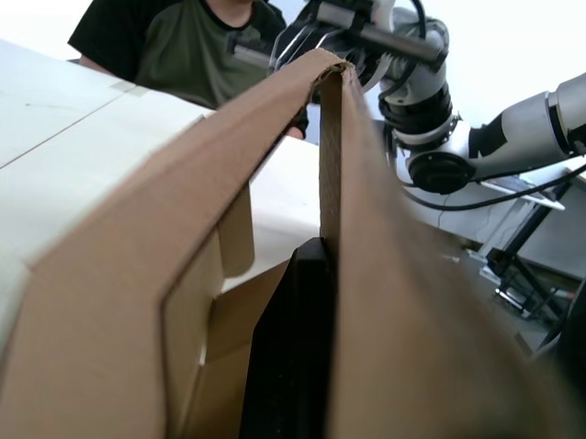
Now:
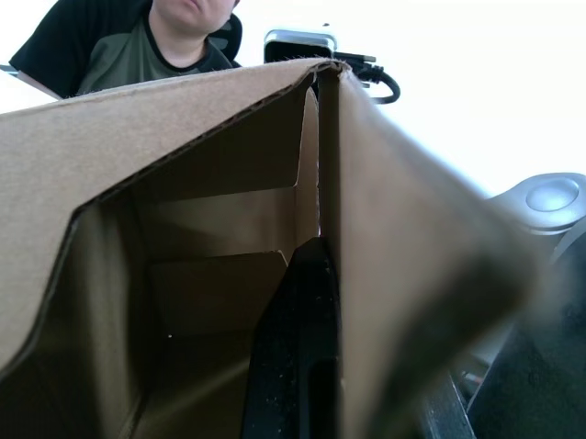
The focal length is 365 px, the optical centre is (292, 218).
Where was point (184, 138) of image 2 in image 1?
moved
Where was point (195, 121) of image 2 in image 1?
moved
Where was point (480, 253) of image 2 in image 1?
on the gripper
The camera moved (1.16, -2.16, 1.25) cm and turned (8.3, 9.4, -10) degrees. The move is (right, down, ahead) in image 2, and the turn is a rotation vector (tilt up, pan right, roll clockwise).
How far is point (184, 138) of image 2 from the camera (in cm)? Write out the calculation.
Match in image 1: it moved, so can't triangulate
Depth by eye ~ 5.2 cm
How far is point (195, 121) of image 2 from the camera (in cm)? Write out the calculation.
Match in image 1: it moved, so can't triangulate
Depth by eye ~ 5.2 cm
